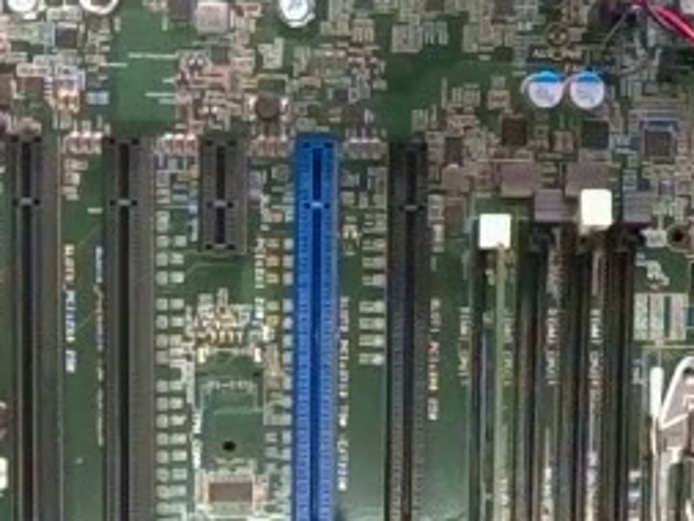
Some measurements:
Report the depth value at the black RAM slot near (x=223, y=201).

233 millimetres

